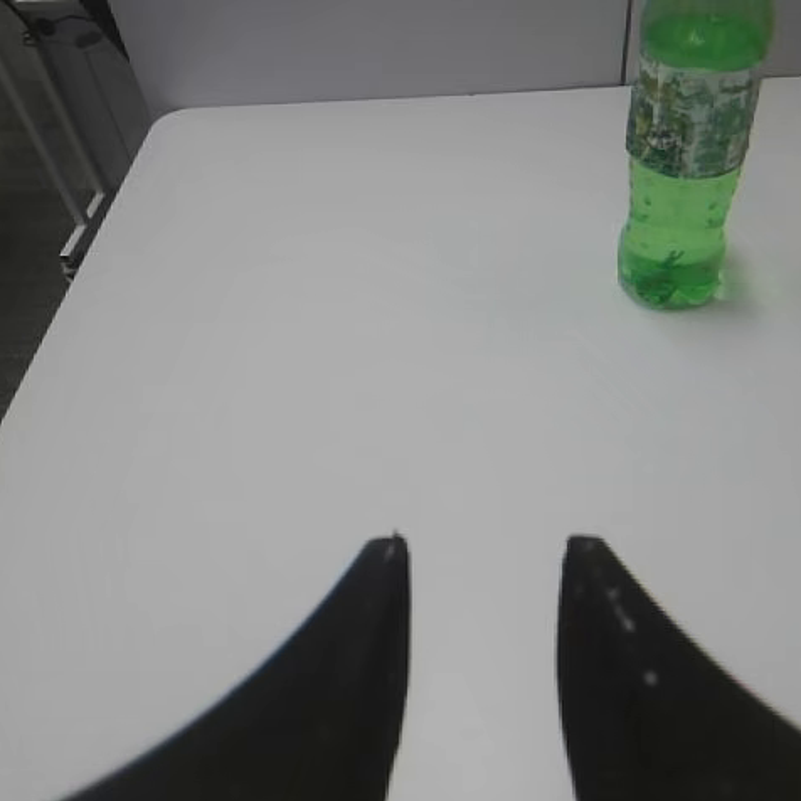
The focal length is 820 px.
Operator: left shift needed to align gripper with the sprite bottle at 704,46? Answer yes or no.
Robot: no
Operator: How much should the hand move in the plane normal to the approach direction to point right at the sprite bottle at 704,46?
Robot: right by 9.9 cm, up by 8.2 cm
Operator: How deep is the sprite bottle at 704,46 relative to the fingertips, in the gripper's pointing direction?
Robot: 29.1 cm
